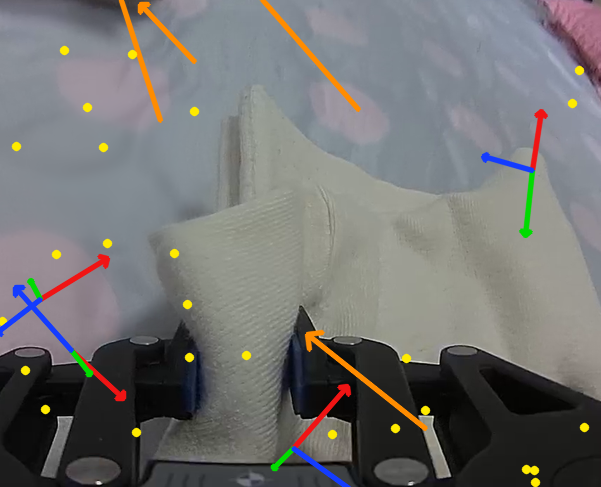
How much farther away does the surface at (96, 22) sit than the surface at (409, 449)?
around 24.4 cm
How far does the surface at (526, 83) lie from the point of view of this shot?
around 75.7 cm
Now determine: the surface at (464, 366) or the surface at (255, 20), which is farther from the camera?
the surface at (255, 20)
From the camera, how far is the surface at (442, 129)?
around 46.8 cm
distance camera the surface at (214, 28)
around 38.1 cm
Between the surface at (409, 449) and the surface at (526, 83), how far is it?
around 82.1 cm
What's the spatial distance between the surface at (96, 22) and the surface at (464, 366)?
around 32.5 cm
